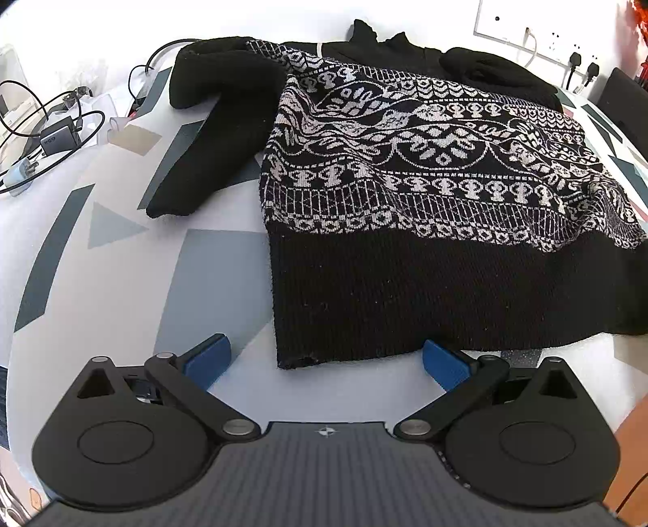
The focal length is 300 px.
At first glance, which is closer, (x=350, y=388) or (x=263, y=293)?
(x=350, y=388)

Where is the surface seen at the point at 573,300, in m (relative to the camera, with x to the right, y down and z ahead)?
(0.154, 0.021, 0.141)

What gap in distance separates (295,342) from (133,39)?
0.65m

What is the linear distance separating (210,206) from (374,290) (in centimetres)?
13.2

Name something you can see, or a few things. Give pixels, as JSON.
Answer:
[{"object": "charger", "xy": [56, 134]}]

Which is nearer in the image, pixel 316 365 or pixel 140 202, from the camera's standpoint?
pixel 316 365

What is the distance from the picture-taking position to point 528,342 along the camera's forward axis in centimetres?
13.8

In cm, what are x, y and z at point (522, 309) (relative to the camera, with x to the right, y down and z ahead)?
(11.2, 2.5, 14.7)

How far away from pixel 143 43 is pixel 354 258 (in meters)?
0.62

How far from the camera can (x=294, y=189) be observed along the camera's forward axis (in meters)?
0.19

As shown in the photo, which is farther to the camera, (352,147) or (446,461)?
(352,147)

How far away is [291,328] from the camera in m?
0.14

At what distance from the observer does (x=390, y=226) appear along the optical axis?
16.9cm

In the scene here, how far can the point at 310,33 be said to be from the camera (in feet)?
1.49

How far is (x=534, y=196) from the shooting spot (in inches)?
6.93

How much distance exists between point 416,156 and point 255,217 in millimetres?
122

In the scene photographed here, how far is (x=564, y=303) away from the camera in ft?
0.47

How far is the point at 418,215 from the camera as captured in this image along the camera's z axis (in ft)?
0.58
